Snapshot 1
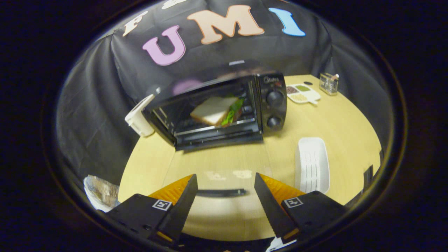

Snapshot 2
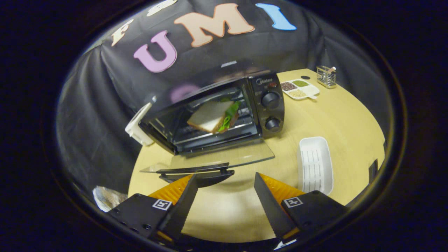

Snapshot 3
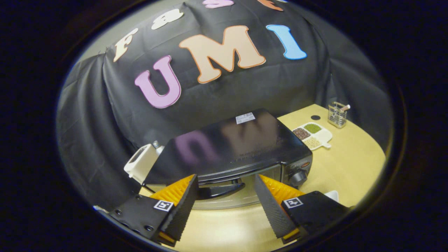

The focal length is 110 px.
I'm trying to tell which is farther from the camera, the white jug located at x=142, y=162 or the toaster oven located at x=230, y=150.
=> The more distant is the white jug.
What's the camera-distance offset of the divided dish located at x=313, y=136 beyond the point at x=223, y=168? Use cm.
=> My estimate is 21.4cm.
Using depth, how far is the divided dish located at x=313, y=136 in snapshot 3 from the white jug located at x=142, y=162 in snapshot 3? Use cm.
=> ~75.3cm
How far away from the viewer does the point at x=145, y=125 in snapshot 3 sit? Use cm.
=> The point at x=145, y=125 in snapshot 3 sits about 62.3cm away.
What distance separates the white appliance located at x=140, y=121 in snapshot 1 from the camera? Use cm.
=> It's about 44.0cm away.
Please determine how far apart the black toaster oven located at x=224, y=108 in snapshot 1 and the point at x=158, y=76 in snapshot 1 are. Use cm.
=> approx 65.8cm
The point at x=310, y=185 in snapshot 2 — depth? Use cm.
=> The camera is 16.7cm from the point at x=310, y=185 in snapshot 2.
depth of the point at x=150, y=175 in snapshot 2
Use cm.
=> The camera is 35.5cm from the point at x=150, y=175 in snapshot 2.
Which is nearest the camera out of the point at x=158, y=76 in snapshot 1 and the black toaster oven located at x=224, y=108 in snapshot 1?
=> Pretty sure it's the black toaster oven located at x=224, y=108 in snapshot 1.
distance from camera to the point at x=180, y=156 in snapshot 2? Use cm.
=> Around 33.2cm.
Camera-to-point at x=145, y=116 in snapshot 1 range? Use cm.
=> 22.5cm from the camera.
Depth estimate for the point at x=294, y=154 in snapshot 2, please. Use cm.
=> The point at x=294, y=154 in snapshot 2 sits about 24.3cm away.
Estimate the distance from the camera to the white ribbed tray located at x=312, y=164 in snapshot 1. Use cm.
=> It's roughly 20.1cm from the lens.
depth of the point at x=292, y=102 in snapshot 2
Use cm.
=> Maybe 37.6cm.
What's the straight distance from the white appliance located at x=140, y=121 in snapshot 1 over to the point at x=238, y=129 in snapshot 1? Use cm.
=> Approximately 47.7cm.
